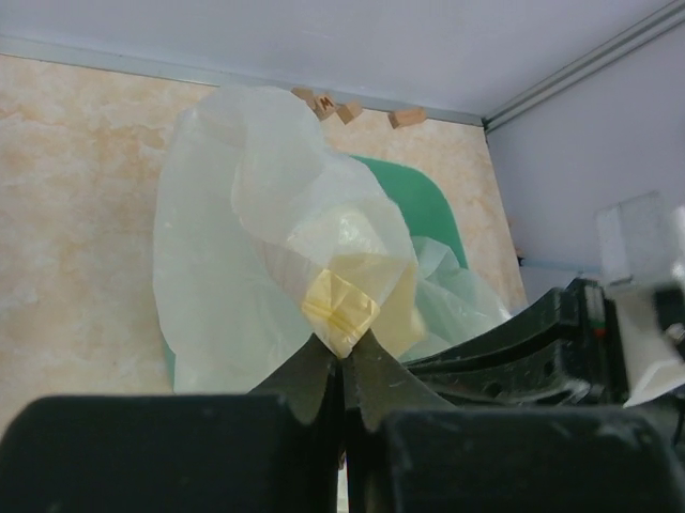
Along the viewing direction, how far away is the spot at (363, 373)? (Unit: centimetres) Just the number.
8.9
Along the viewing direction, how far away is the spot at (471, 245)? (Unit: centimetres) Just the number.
81.8
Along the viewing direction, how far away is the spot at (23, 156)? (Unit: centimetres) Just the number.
46.4
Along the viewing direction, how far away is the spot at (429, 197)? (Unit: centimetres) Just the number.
41.1
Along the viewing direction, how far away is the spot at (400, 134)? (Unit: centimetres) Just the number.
78.7
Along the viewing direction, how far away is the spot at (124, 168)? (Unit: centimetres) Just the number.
51.7
